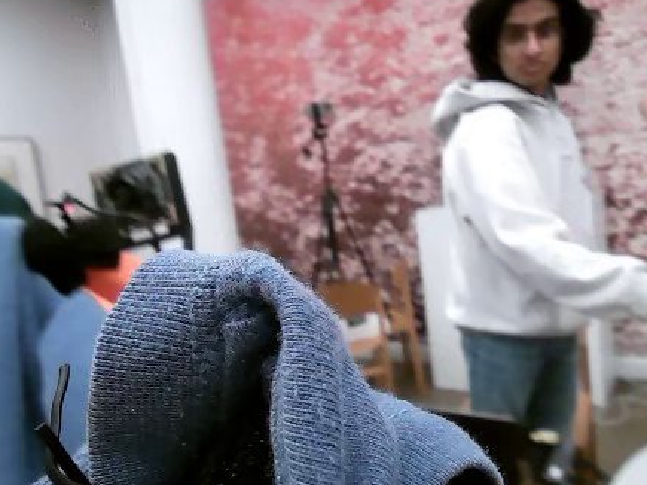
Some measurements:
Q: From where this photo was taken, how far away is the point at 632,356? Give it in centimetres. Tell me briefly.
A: 219.4 cm from the camera.
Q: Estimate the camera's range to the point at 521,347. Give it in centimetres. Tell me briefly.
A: Close to 88.6 cm.
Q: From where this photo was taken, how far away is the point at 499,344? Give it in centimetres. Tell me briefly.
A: Around 89.8 cm.
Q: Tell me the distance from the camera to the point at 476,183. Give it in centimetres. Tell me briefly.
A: 79.8 cm from the camera.
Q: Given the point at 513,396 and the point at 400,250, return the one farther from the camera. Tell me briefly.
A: The point at 400,250 sits farther back.
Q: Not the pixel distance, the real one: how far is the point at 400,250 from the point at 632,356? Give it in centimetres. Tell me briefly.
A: They're about 114.4 cm apart.
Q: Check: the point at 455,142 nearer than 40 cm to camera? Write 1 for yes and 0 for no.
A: 0
